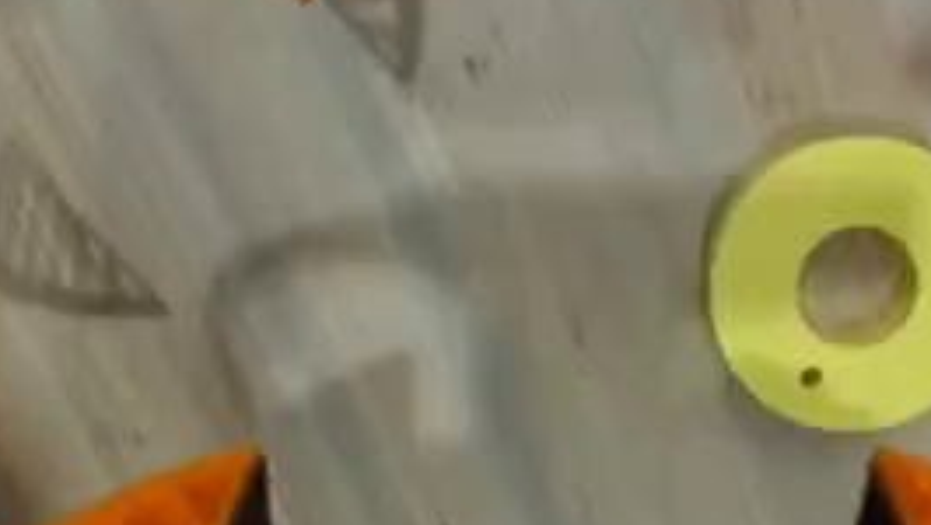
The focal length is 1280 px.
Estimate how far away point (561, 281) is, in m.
0.396
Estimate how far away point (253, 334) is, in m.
0.397
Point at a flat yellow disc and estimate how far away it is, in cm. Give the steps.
Position in the image: (855, 281)
Endpoints: (855, 138), (855, 428)
Apparent size = 428 - 138 = 290 px
True size ≈ 8.7 cm
Distance from the camera = focal length × true size / apparent size = 1280 × 8.7 / 290 = 38.4 cm
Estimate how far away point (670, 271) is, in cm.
39.6
